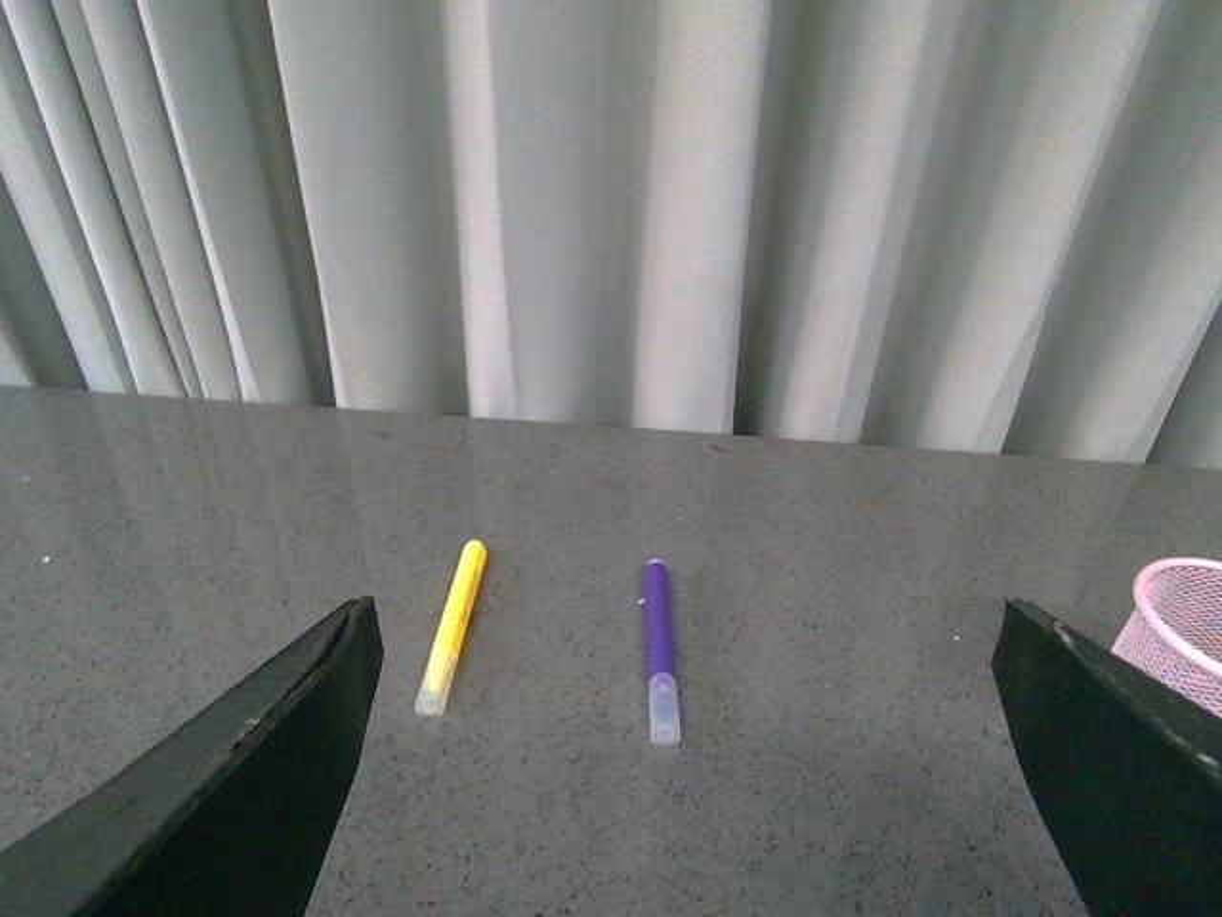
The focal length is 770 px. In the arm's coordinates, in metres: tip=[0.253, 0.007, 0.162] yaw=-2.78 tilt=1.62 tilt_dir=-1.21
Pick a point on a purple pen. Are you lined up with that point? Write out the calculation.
Purple pen: pixel (659, 648)
Spot straight below the gripper: below the picture
Gap right in the picture ≈ 0.026 m
Gap up in the picture ≈ 0.258 m
Picture right, in the arm's axes = (cos(yaw), sin(yaw)) = (cos(-2.78), sin(-2.78)) = (-0.935, -0.354)
Picture up, in the arm's axes = (-sin(yaw), cos(yaw)) = (0.354, -0.935)
Move = gap right × picture right + gap up × picture up = 0.026 × (-0.935, -0.354) + 0.258 × (0.354, -0.935) = (0.067, -0.250) m
New position = tip + move = (0.253, 0.007) + (0.067, -0.250) = (0.320, -0.243) m
Distance to move = √(0.067² + (-0.250)²) = 0.259 m
Lined up (within 0.02 m)? 0.259 ≥ 0.02, so no
